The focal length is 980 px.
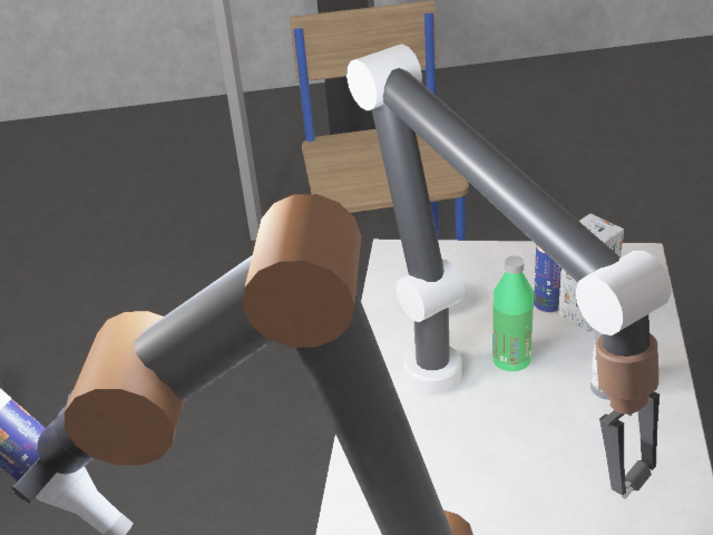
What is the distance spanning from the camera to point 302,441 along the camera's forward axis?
2.620 meters

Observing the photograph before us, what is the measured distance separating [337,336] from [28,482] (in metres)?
0.375

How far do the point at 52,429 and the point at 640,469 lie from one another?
712 millimetres

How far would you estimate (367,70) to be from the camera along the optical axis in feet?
4.363

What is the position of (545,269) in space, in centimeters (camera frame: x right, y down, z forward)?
(32.1, 0.3, 165.5)

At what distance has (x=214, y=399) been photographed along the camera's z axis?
2.778 m

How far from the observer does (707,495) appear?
1.362 meters

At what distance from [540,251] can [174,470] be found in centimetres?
133.8

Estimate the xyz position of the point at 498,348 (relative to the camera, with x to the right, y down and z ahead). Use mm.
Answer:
(230, 131, 1582)

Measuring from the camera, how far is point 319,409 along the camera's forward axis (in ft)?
8.905

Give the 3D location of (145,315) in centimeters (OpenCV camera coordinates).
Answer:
(-20.0, 4.6, 93.9)

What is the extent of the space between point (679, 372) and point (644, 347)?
0.497 meters

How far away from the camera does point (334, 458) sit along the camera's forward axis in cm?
147.2

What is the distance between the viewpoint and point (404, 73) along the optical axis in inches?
52.60

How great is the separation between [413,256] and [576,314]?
0.376 m

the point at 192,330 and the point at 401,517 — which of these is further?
the point at 401,517

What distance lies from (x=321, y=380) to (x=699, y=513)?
2.246 feet

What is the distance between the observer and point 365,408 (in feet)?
3.141

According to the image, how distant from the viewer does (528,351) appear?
62.44 inches
